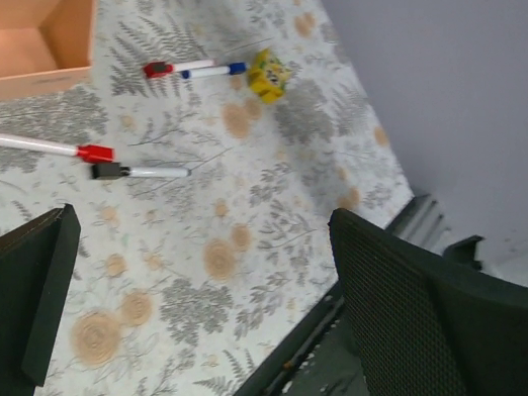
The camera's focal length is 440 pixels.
Query: How far apart are the jaw tips and the yellow owl block?
[A] 0.28 metres
[B] 0.45 metres
Result: [B] 0.45 metres
